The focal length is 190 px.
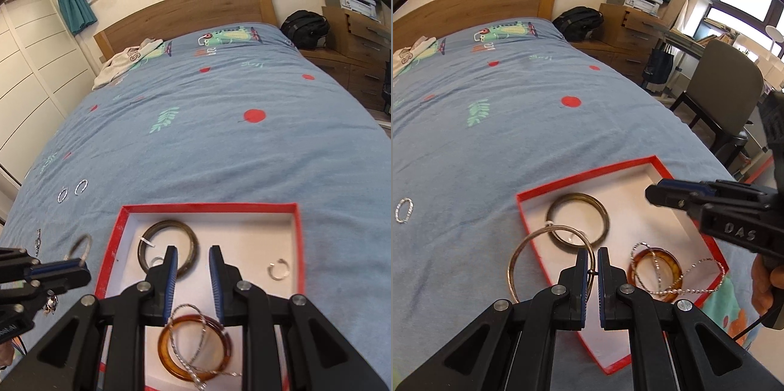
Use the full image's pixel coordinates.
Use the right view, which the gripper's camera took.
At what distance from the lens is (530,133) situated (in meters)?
0.29

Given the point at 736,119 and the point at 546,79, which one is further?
the point at 736,119

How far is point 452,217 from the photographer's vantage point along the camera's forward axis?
0.18 m

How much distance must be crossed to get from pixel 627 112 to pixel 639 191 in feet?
0.71

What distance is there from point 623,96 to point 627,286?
1.574 feet

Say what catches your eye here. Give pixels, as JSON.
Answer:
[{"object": "thin metal bangle", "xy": [527, 256]}]

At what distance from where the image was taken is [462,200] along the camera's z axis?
20.1 cm

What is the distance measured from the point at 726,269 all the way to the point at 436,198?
16.05 inches

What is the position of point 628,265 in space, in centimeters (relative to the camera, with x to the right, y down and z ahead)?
(4.7, 8.2, 20.4)

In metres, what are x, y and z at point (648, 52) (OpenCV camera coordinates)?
(0.543, -1.347, 1.293)

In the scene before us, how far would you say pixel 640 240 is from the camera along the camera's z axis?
0.23 m

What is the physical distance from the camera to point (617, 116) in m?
0.37

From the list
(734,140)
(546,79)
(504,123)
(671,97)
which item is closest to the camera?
(504,123)

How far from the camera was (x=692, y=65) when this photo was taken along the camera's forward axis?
3.873 feet

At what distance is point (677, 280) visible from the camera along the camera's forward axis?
0.638 ft

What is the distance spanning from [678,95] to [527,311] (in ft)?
6.57

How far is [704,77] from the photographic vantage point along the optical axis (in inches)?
27.83

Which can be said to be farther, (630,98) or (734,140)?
(734,140)
